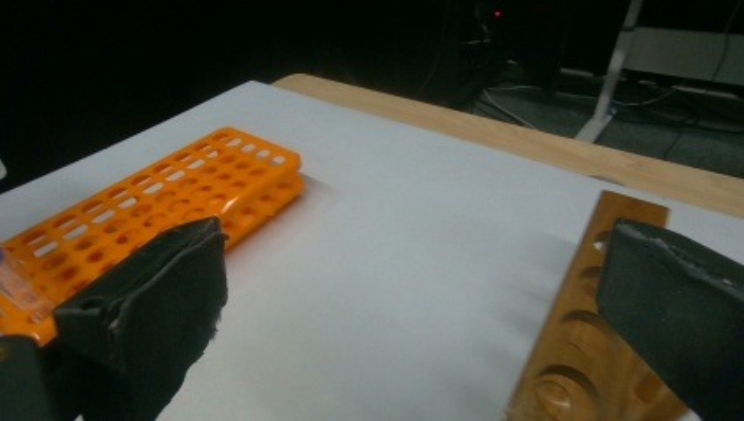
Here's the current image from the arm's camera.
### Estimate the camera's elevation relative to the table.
237mm

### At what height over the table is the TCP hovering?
159mm

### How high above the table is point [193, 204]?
48mm

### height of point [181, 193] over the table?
49mm

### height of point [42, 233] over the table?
46mm

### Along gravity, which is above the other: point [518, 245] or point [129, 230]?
Point [129, 230]

